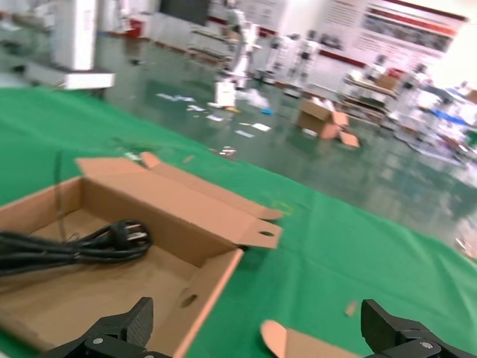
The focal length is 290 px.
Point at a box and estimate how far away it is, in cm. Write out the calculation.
Location: (317, 118)
Edges: (300, 112), (340, 128)
Span in pixels = √((340 − 300)² + (128 − 112)²) = 43 px
Actual span ≈ 58.4 cm
Depth = focal length × actual span / span in pixels = 290 × 58.4 / 43 = 393.9 cm
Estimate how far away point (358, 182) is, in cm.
312.4
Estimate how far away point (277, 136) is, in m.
3.607
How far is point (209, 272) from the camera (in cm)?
33.2
